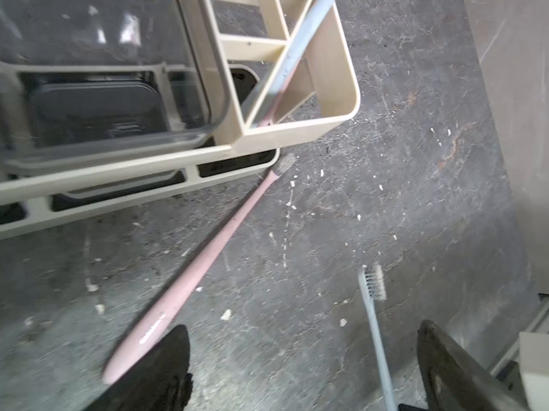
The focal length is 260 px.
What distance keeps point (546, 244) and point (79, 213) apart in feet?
2.38

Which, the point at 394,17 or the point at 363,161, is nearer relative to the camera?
the point at 363,161

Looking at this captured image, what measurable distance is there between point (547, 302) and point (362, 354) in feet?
1.61

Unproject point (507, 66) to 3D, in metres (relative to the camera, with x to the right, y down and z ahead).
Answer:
(0.479, -0.268, 0.478)

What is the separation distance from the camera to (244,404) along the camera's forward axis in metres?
0.20

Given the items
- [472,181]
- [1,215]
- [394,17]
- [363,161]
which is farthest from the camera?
[472,181]

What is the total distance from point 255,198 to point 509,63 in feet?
2.02

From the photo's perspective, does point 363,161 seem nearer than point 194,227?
No

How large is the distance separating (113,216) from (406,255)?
11.28 inches

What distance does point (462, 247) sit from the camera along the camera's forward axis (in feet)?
1.16

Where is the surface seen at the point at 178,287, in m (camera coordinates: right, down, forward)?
(-0.062, 0.050, 0.186)

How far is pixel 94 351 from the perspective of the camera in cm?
17.0

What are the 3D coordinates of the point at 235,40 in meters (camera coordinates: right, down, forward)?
(-0.015, -0.064, 0.108)

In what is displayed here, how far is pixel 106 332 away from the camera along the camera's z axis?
0.568 feet

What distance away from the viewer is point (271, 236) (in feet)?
0.74

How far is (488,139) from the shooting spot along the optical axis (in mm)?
440

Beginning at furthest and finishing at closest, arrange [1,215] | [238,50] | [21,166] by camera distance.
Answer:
[1,215], [238,50], [21,166]

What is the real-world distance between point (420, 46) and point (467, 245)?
0.29 m

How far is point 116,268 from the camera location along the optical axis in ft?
0.59

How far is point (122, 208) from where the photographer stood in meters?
0.18

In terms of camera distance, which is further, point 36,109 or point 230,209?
point 230,209

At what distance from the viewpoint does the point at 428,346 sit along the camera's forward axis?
0.282 feet

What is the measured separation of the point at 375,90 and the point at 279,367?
0.983 ft
